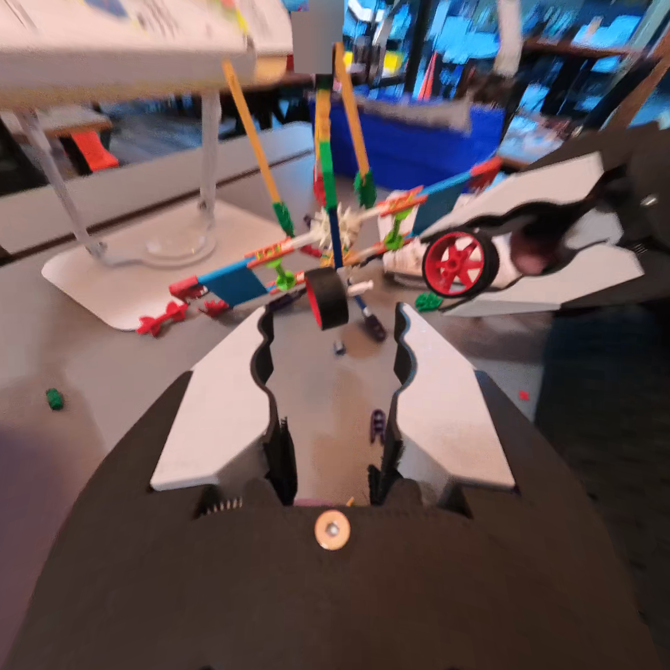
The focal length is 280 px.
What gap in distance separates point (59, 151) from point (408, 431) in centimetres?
399.4

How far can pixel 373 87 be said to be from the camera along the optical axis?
268.5 cm

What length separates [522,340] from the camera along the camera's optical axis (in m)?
0.273

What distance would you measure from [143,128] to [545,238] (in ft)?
14.888

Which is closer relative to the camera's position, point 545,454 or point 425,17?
point 545,454

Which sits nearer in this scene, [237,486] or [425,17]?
[237,486]

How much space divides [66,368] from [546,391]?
1.243ft

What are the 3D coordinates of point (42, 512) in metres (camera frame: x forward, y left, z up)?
(0.159, 0.165, -0.100)

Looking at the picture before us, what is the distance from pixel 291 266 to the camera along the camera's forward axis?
1.078ft

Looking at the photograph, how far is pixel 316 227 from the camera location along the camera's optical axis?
214mm

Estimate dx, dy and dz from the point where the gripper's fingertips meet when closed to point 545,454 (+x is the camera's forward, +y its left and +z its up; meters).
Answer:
(-0.086, -0.049, -0.043)

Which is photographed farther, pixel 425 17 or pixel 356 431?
pixel 425 17

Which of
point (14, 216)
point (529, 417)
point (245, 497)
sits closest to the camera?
point (245, 497)

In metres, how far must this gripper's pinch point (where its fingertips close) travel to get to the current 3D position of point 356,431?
0.100

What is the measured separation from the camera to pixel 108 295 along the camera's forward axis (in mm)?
271

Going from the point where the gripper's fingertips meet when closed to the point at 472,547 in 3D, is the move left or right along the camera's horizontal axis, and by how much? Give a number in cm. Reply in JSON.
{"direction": "right", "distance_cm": 2.3}

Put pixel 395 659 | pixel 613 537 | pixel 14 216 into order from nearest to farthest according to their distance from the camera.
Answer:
1. pixel 395 659
2. pixel 613 537
3. pixel 14 216

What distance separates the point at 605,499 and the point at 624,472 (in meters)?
0.027

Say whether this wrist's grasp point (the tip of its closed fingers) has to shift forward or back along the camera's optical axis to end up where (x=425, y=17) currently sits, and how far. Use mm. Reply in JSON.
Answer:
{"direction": "forward", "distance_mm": 971}

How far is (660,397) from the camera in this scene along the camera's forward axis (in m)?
0.215

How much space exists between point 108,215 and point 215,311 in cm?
26.3

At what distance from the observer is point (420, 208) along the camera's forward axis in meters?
0.229

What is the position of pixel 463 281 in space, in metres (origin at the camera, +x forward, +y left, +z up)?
(0.179, -0.082, 0.034)

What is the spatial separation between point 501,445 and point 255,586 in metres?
0.059

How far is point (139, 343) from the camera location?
241 millimetres

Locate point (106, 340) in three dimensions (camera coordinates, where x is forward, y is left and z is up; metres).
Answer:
(0.240, 0.195, -0.005)

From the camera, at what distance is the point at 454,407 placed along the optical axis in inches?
3.05
